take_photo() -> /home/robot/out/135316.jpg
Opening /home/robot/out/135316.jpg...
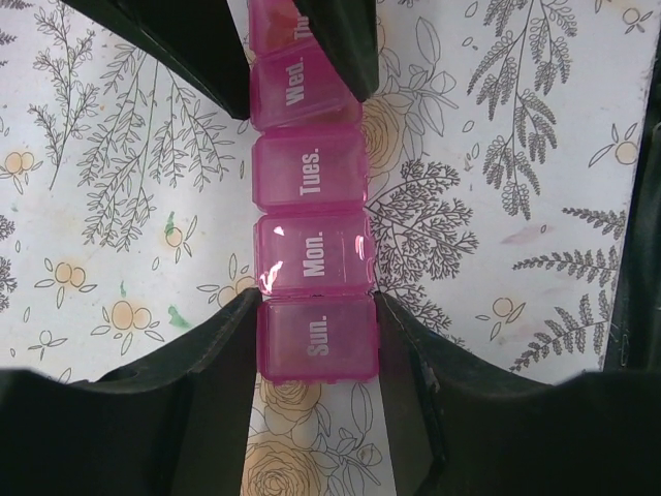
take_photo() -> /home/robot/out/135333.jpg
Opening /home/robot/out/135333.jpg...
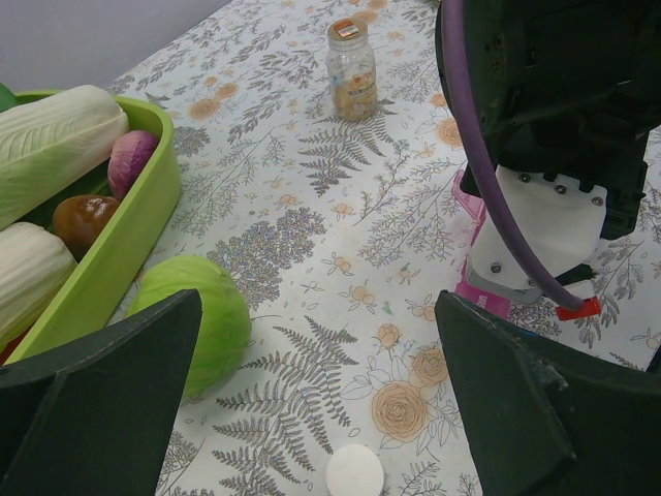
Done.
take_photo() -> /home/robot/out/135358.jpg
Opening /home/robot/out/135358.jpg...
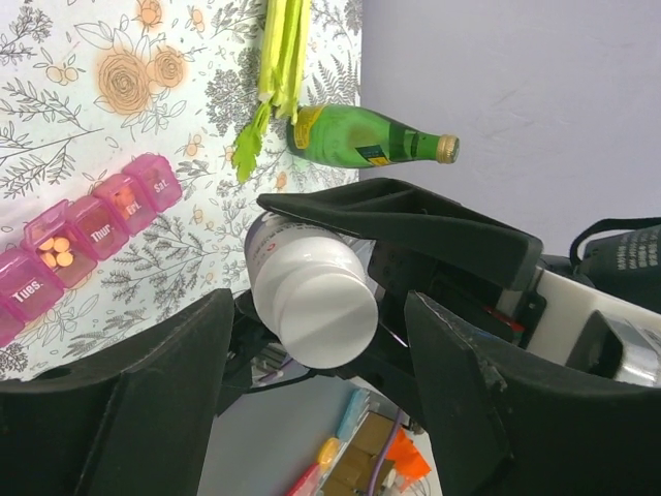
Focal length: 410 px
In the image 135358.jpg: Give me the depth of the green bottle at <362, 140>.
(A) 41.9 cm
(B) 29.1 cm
A
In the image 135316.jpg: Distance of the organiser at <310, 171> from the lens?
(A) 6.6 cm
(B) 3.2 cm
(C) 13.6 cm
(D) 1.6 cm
C
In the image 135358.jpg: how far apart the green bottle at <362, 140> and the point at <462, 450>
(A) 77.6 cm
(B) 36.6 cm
B
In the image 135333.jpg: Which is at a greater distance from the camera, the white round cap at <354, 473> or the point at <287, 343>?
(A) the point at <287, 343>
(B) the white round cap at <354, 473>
A
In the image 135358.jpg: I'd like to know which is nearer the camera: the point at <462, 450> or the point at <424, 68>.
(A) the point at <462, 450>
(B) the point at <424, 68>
A
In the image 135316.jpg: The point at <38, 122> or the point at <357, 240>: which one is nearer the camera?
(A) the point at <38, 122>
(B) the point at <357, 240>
B
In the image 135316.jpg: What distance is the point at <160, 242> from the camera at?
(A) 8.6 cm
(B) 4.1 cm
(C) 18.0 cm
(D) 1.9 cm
C
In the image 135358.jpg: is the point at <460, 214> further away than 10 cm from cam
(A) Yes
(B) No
A
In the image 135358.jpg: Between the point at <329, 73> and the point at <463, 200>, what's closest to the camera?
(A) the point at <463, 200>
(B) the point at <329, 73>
B
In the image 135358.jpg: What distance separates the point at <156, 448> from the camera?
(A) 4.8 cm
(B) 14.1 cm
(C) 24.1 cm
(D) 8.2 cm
D
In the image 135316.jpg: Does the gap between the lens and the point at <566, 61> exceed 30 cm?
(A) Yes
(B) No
B
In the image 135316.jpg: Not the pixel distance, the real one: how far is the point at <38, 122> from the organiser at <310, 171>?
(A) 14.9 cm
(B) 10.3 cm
A
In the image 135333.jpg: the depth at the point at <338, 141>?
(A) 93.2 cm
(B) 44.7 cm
B
